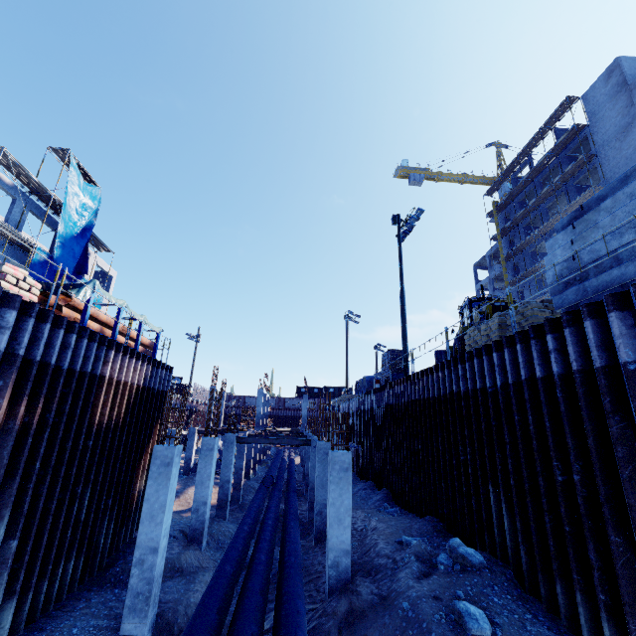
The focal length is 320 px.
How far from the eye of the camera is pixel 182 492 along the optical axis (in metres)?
22.2

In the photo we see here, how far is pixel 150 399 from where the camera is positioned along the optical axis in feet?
45.6

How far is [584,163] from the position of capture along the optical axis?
33250 mm

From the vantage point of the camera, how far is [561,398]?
668cm

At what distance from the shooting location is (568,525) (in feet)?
20.9

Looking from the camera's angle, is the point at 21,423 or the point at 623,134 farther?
the point at 623,134

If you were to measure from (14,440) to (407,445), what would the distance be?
14.2 metres

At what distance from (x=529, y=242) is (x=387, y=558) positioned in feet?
142

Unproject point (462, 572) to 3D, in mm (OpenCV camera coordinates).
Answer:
(3529, 6222, 7762)

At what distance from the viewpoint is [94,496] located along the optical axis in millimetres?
10148

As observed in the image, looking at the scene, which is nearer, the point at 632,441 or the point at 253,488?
the point at 632,441

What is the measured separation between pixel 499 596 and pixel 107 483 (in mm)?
11783

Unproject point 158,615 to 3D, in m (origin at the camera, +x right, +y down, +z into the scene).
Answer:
(-4.23, 7.89, 8.43)

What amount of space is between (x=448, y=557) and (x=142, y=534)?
7.99 m

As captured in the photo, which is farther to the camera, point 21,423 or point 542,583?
point 21,423

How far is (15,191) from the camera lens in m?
21.0

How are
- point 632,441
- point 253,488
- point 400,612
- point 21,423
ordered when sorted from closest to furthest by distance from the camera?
point 632,441, point 400,612, point 21,423, point 253,488

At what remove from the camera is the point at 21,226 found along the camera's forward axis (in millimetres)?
21641

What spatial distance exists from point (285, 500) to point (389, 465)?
6.10 meters

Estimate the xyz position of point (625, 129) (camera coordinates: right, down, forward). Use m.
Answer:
(28.76, -17.61, 29.73)

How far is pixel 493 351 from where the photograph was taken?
9086 millimetres

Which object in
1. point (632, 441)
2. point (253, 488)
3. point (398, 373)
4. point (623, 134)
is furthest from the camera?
point (623, 134)

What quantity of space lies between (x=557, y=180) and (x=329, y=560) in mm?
43868
